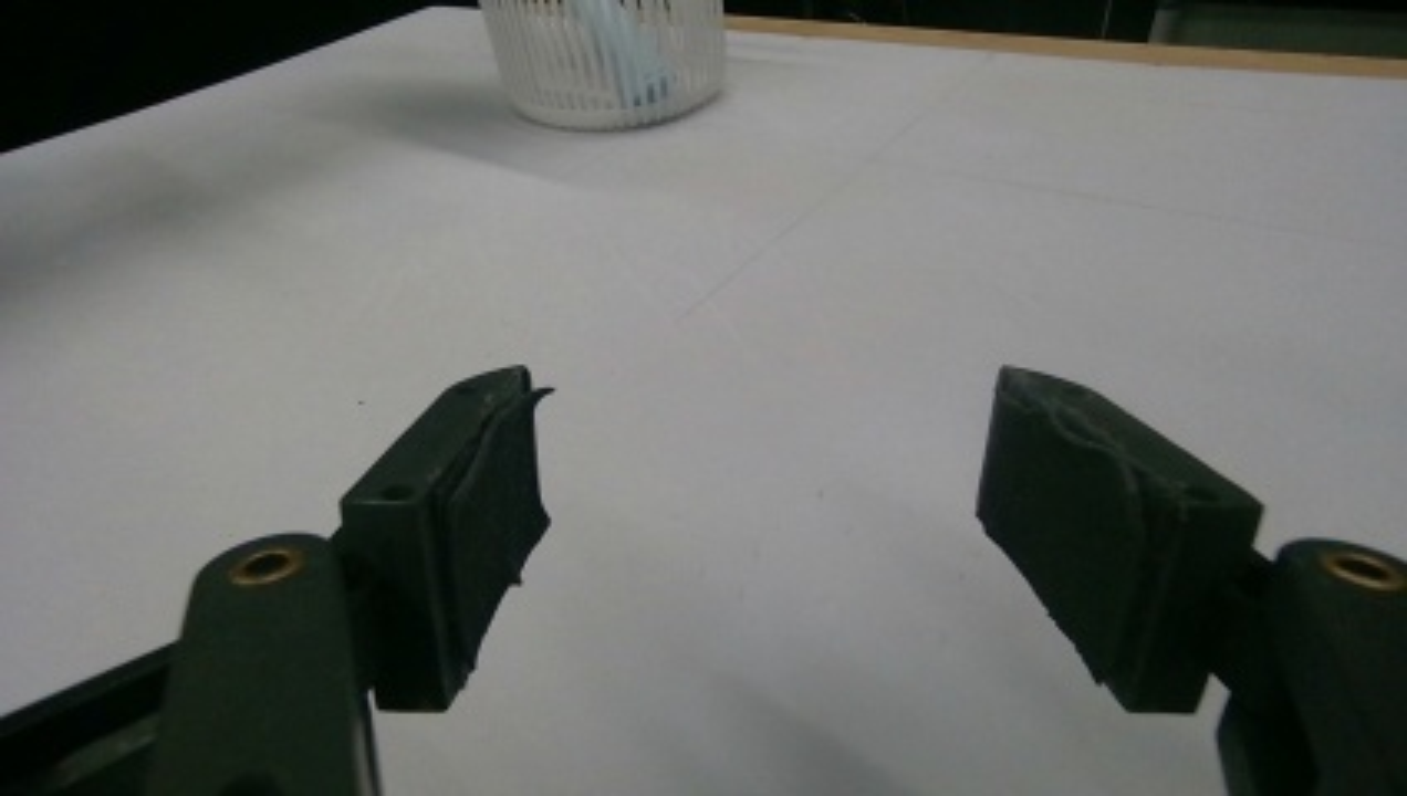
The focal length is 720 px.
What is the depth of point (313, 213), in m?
0.332
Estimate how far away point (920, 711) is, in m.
0.134
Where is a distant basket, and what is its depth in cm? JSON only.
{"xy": [602, 58], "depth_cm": 33.4}
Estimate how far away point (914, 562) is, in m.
0.158
